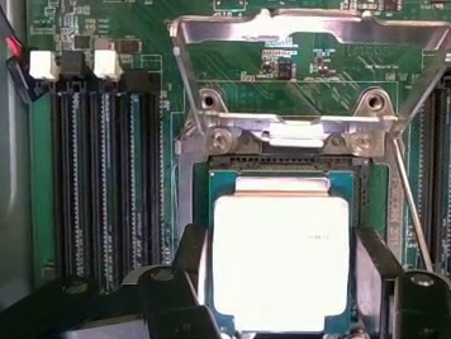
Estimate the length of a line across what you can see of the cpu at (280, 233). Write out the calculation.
Physical size: about 4.7 cm
Opposite edges: (280, 172), (281, 336)
Apparent size = sqrt((281 - 280)^2 + (336 - 172)^2) = 164 px
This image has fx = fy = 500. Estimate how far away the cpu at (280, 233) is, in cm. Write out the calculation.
Distance = focal length * physical size / apparent size = 500 * 4.7 / 164 = 14.3 cm
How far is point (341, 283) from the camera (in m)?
0.142
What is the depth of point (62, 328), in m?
0.091
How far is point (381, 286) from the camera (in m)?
0.114
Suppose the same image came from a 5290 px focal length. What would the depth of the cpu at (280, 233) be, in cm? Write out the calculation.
Distance = focal length * physical size / apparent size = 5290 * 4.7 / 164 = 151.6 cm
